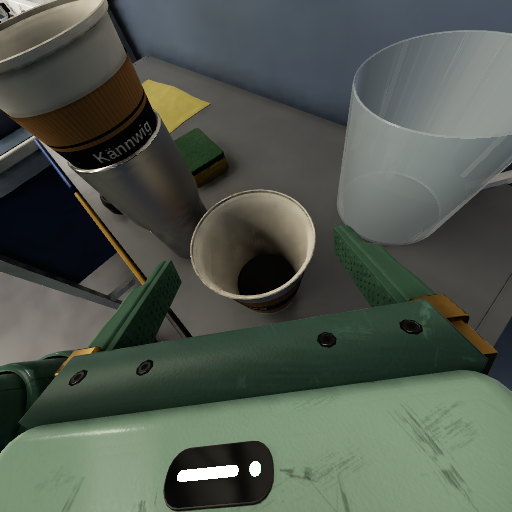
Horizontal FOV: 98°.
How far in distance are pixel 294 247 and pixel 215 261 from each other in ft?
0.240

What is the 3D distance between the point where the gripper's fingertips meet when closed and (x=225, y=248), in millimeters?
60

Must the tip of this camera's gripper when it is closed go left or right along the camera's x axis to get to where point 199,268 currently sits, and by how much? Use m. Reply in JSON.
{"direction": "left", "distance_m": 0.038}

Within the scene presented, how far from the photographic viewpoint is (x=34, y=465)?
45 millimetres

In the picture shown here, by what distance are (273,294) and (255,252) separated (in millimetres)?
110

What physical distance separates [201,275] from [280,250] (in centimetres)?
10.3

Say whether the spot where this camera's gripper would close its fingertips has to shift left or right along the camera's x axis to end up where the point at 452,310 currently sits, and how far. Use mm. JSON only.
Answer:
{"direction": "right", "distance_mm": 64}

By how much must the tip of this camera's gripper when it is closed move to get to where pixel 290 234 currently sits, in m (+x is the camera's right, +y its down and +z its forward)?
(0.033, -0.019, 0.044)

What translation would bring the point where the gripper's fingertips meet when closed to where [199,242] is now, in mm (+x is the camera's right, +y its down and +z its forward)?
(-41, -11, 16)

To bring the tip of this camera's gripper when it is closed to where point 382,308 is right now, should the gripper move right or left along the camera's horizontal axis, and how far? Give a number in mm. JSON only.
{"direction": "right", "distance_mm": 38}

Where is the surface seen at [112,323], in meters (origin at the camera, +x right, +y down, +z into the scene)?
(-0.067, 0.032, 0.103)

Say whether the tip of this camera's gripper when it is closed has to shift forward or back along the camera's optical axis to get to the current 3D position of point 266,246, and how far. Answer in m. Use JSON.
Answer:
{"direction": "forward", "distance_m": 0.082}

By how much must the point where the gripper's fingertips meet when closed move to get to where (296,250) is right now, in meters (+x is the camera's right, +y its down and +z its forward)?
(0.039, -0.005, 0.049)

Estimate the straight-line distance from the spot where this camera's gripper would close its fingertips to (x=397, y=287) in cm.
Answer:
9.0

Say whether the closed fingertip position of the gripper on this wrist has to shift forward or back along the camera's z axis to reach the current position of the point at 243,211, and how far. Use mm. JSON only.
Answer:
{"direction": "forward", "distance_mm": 38}

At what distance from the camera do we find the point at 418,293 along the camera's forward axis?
0.259ft

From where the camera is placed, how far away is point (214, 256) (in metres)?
0.191

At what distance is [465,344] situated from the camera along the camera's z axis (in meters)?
0.048

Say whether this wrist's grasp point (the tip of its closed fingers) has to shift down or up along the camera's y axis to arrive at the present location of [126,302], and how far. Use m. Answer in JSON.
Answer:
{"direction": "down", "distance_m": 0.024}

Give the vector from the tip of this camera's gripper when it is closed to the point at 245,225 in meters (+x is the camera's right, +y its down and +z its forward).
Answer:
(-0.007, -0.029, 0.052)
